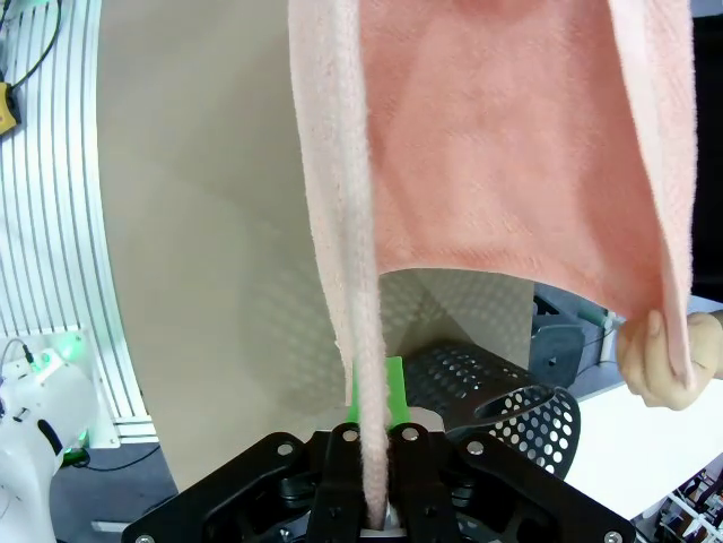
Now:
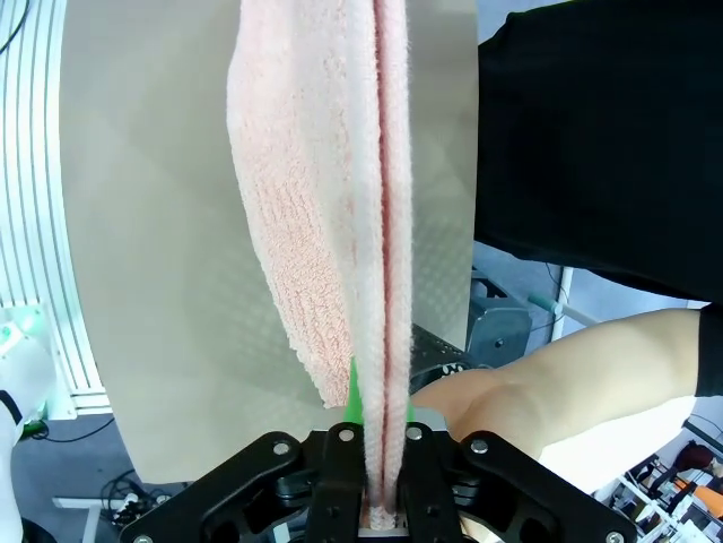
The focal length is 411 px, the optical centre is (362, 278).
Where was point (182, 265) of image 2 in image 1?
[234, 289]
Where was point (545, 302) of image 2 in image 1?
[595, 317]
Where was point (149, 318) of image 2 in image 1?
[199, 345]
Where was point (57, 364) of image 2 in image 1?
[99, 392]
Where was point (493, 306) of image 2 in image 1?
[546, 323]
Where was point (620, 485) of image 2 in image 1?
[667, 500]
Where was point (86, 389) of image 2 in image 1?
[130, 418]
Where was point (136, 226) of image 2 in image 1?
[183, 248]
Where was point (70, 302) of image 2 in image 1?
[113, 328]
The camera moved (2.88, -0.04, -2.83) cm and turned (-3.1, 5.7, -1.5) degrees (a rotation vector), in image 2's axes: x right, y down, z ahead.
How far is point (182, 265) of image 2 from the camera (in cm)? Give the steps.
Same point in image 1: (234, 289)
Lens distortion: too large to triangulate
Depth: about 51.0 cm
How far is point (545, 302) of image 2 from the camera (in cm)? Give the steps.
Same point in image 1: (595, 317)
Lens distortion: too large to triangulate
Depth: about 185.2 cm
